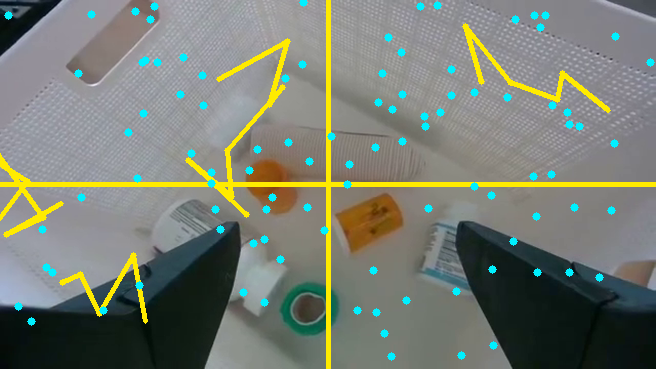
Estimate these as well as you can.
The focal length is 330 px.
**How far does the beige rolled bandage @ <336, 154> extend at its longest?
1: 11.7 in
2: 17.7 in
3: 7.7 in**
3

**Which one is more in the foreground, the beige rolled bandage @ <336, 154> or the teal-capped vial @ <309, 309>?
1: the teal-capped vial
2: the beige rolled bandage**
1

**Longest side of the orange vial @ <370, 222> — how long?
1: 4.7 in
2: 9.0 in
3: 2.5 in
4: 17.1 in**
3

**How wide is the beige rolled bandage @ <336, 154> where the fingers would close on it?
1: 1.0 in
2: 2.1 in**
2

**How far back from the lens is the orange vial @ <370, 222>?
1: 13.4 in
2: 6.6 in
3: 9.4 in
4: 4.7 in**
1

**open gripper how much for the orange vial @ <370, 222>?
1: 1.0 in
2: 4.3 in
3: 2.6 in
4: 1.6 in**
4

